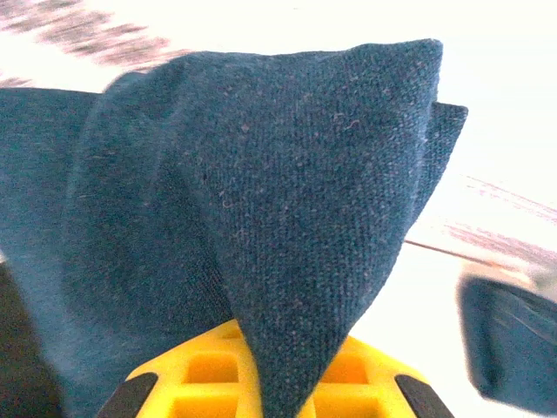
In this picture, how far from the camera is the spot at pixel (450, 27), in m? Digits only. 0.316
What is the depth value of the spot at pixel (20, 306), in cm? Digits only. 34.5
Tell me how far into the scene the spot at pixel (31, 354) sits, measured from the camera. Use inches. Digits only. 12.8
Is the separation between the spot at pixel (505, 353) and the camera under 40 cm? no
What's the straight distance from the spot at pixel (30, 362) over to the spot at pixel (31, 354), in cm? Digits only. 0.7
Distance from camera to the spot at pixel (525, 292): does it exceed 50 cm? yes
